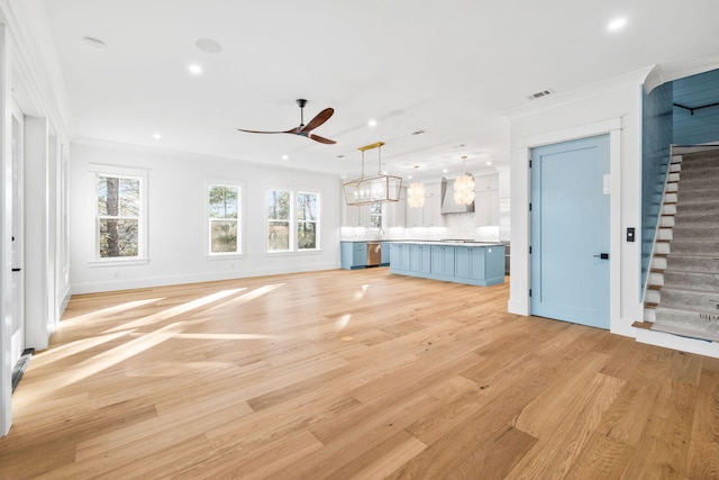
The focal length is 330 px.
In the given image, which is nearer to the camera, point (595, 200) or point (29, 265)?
point (29, 265)

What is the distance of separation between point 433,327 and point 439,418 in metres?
1.88

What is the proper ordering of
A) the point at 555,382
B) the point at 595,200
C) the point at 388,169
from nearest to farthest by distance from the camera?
the point at 555,382 < the point at 595,200 < the point at 388,169

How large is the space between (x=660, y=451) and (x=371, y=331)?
8.22 ft

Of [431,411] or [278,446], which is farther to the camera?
[431,411]

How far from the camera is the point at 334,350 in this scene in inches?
126

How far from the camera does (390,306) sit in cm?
498

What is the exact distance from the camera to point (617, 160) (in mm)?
3580

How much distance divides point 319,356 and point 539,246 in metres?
3.19

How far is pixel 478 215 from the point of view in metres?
9.00

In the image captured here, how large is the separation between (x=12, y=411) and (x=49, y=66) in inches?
120

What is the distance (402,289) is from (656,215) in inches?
154

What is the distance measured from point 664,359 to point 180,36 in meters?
5.13

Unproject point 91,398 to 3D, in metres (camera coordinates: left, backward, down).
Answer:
(1.88, -2.29, 1.11)

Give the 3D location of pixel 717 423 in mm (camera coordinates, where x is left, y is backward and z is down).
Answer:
(-2163, -1979, 1107)

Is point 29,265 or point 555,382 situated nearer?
point 555,382

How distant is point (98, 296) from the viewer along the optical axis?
5742 mm

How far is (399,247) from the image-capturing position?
840 centimetres

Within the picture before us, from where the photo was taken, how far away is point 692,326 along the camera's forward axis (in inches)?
127

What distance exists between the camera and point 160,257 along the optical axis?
6.86 metres

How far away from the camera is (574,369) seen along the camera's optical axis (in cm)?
274

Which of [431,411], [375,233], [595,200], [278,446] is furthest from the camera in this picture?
[375,233]

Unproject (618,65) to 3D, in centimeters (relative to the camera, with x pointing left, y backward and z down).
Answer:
(-259, -327, -174)
